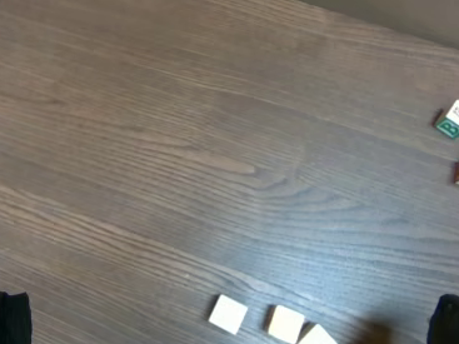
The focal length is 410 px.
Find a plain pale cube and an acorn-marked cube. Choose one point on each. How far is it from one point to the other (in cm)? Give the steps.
Plain pale cube: at (287, 320), depth: about 40.7 cm
Acorn-marked cube: at (457, 118), depth: about 47.8 cm
Difference in the image plane: about 30.2 cm
Depth difference = 47.8 - 40.7 = 7.1 cm
Total distance = sqrt(difference in the image plane^2 + depth difference^2) = sqrt(30.2^2 + 7.1^2) = 31.0 cm
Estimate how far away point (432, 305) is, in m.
0.44
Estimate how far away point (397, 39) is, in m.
0.55
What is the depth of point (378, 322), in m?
0.44
